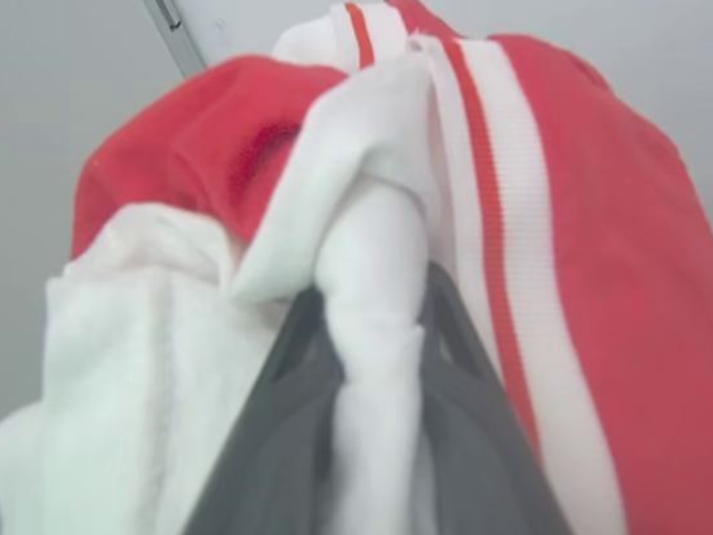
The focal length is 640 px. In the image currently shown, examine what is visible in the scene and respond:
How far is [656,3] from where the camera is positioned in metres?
0.408

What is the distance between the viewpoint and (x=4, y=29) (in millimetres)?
440

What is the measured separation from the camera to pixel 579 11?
1.437ft

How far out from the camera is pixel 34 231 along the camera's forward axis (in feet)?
1.594

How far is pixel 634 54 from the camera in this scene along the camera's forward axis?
44.0 cm

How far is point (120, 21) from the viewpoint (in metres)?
0.515

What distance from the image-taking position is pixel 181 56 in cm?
57.6

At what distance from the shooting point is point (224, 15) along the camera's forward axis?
60.5 centimetres

